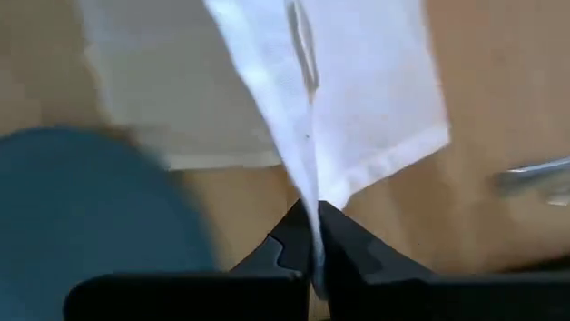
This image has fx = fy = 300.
The estimated depth of point (365,39) from the camera is two hundred twenty-two millimetres.
Measured from the camera, point (428,243) is two hundred sixty-three millimetres away.
With point (356,55) set to zero depth, point (63,298) sits at seventy-one millimetres.
From the viewpoint of this photo, point (381,38) is two hundred twenty-two millimetres away.
